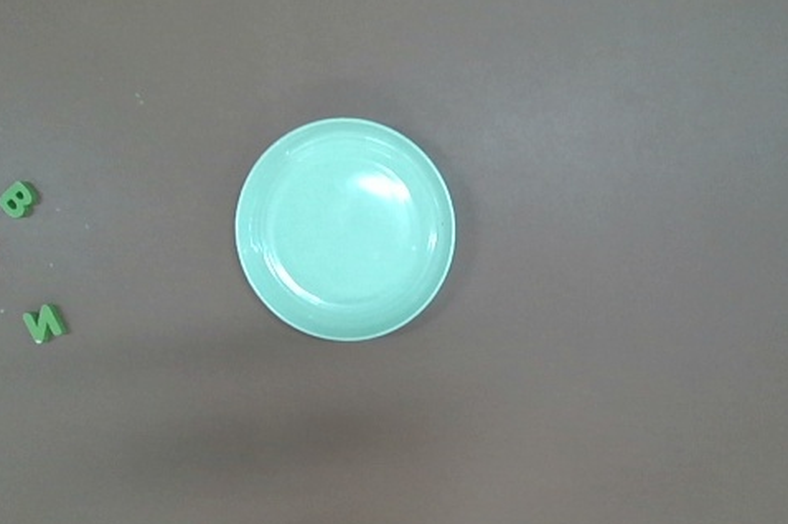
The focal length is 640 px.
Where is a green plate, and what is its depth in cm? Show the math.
Position in the image: (343, 208)
Edge pixels: (345, 119), (345, 340)
Size in pixels = 340 - 119 = 221 px
Physical size ≈ 19.9 cm
Depth = focal length × physical size / size in pixels = 640 × 19.9 / 221 = 57.6 cm
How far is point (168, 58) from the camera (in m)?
0.574
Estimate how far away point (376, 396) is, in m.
0.629
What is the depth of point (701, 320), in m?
0.609
